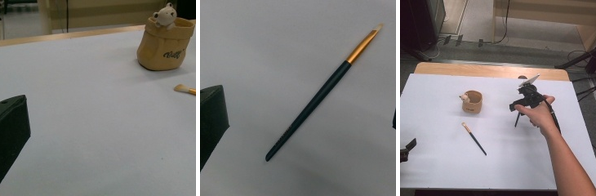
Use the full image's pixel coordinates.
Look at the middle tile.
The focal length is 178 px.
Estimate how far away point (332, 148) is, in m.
0.15
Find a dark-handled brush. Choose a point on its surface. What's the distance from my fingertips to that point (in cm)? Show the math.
Where the fingertips would meet: pixel (314, 108), depth ≈ 11.2 cm
Dark-handled brush: pixel (320, 93), depth ≈ 15.0 cm
Forward = object depth − fingertip depth = 15.0 − 11.2 = 3.8 cm
Right of the fingertips ≈ 0.8 cm
Down from the fingertips ≈ -1.0 cm
Distance = √(forward² + right² + down²) = √(3.8² + 0.8² + (-1.0)²) = 4.0 cm
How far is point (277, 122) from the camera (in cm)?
15.5
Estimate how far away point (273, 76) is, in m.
0.15
